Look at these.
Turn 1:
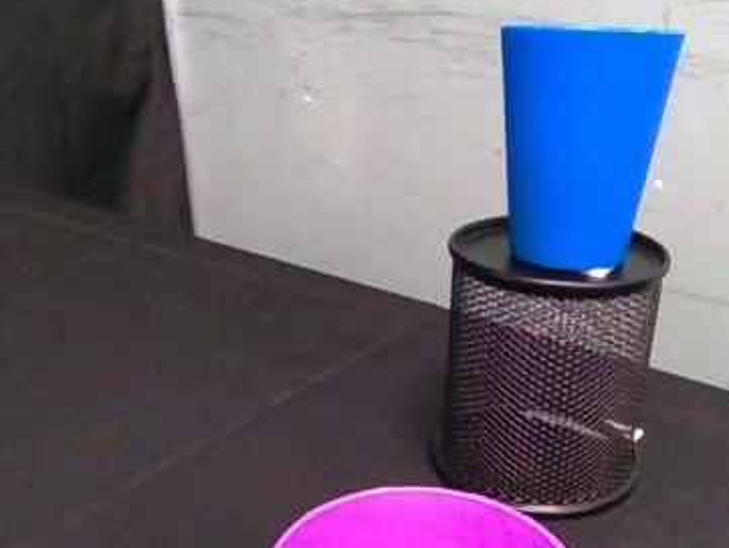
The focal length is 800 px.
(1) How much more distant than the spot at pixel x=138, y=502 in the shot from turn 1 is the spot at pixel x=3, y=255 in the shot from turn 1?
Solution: 29 cm
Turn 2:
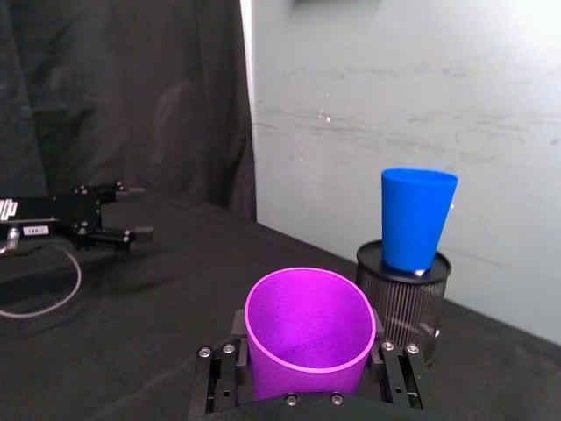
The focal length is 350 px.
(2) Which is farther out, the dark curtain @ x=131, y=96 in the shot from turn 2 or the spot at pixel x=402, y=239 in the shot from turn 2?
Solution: the dark curtain @ x=131, y=96 in the shot from turn 2
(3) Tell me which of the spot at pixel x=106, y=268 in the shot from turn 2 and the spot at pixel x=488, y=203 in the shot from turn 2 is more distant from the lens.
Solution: the spot at pixel x=488, y=203 in the shot from turn 2
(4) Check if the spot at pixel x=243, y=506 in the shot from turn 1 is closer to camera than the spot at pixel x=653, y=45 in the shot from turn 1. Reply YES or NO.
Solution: NO
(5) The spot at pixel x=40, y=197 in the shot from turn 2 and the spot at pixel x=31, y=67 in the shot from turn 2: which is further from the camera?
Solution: the spot at pixel x=31, y=67 in the shot from turn 2
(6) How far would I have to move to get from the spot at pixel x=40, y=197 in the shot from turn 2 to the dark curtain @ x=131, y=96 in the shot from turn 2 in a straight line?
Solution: 53 cm
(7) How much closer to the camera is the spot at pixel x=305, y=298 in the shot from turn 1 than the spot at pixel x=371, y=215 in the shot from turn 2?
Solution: 29 cm
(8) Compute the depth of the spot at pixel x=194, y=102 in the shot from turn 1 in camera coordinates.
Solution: 104 cm
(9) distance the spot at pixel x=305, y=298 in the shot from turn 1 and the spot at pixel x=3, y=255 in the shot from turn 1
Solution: 24 cm
